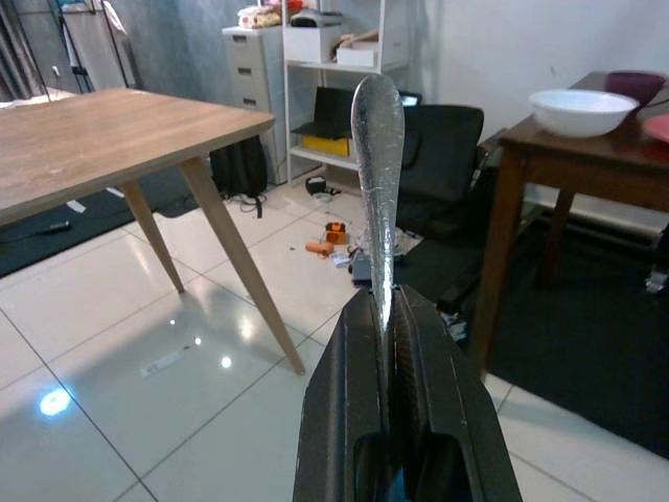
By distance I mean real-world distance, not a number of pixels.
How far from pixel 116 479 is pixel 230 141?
69.4cm

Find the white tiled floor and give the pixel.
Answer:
(125, 386)

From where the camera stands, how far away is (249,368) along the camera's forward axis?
1.042 metres

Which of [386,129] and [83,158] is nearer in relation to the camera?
[386,129]

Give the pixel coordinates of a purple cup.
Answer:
(635, 84)

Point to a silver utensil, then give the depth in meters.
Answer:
[379,156], 0.113 meters

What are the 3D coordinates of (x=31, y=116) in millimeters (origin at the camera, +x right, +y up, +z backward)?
(-626, 268, -864)

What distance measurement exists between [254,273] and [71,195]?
39.9 centimetres

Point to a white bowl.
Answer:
(578, 111)

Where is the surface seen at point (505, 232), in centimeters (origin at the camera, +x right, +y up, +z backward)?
(28.5, 2.4, -70.7)

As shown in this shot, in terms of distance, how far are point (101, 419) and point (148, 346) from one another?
219 millimetres

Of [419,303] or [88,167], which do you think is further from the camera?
[88,167]

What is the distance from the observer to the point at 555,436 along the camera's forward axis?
2.903 ft

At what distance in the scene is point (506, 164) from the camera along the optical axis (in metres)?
0.653

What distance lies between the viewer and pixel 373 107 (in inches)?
4.73

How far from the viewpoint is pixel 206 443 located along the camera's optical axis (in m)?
0.876

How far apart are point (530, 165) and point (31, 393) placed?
1184 mm

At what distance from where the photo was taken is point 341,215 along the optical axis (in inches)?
66.74

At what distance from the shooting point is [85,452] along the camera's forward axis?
87.2cm

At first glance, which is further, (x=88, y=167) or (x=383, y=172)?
(x=88, y=167)

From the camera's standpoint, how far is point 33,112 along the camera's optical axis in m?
0.894
